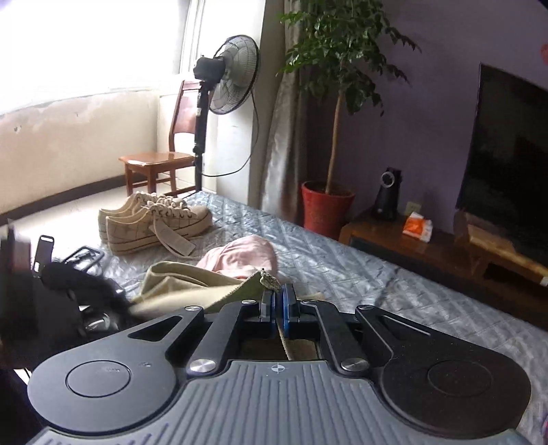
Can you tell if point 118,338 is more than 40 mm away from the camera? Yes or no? yes
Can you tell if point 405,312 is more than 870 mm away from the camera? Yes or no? no
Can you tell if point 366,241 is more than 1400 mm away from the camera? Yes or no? no
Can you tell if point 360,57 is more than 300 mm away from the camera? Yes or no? yes
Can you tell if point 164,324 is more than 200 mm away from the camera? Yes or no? no
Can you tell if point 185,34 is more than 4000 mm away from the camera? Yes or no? no
